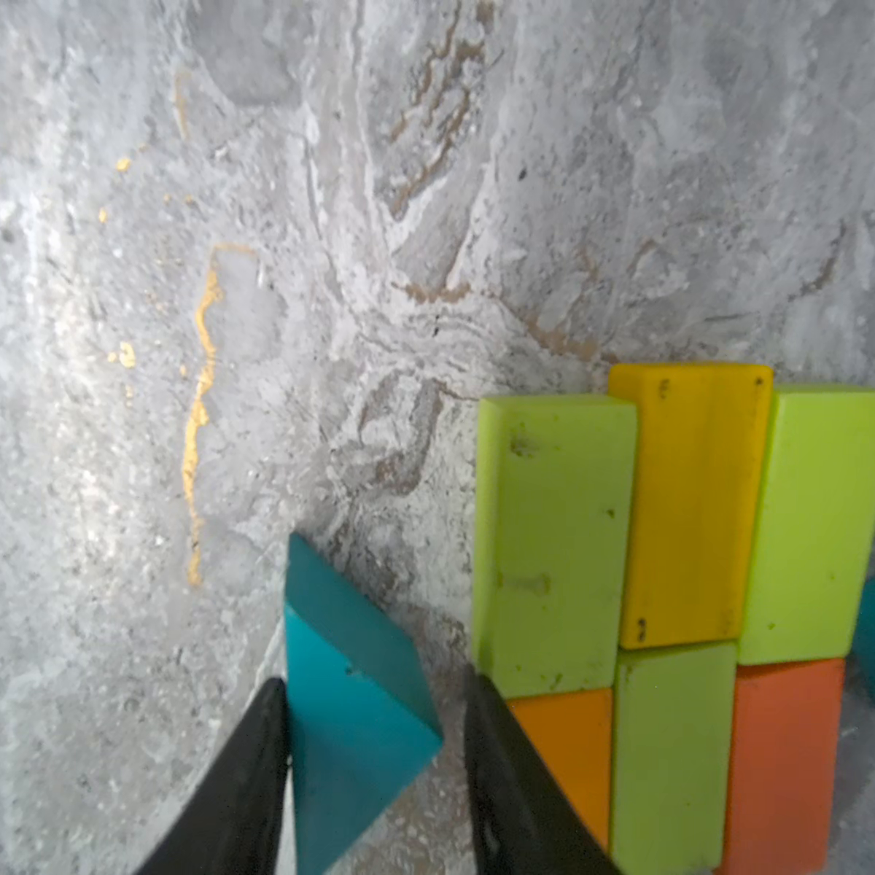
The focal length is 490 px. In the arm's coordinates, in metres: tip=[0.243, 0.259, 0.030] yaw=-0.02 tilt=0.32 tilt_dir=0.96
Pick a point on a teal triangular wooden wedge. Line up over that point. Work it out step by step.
Teal triangular wooden wedge: at (355, 704)
Going straight down, the gripper lands at: (384, 706)
Offset right in the picture ≈ -0.007 m
Offset up in the picture ≈ 0.008 m
Picture right, in the arm's axes = (cos(yaw), sin(yaw)) = (cos(-0.02), sin(-0.02)) = (1.000, -0.020)
Picture up, in the arm's axes = (-sin(yaw), cos(yaw)) = (0.020, 1.000)
Move = offset right * picture right + offset up * picture up = -0.007 * (1.000, -0.020) + 0.008 * (0.020, 1.000) = (-0.007, 0.008) m
New position = tip + move = (0.243, 0.259) + (-0.007, 0.008) = (0.236, 0.267) m
Distance to move = sqrt((-0.007)^2 + 0.008^2) = 0.011 m
Lined up before the move (within 0.02 m)? 0.011 < 0.02, so yes
